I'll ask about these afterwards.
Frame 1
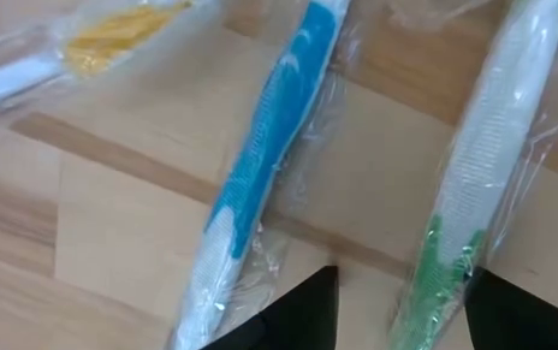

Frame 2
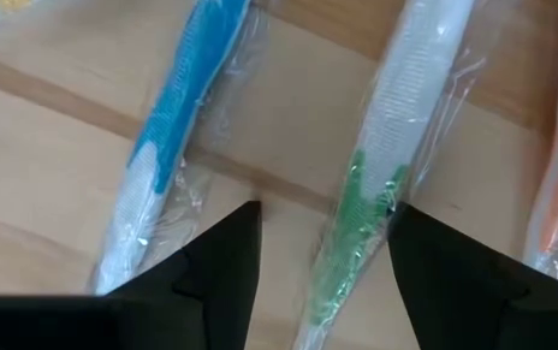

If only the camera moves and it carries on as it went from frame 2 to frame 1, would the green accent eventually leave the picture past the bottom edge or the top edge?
the bottom edge
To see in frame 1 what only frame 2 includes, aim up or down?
down
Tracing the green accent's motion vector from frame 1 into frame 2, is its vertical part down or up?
up
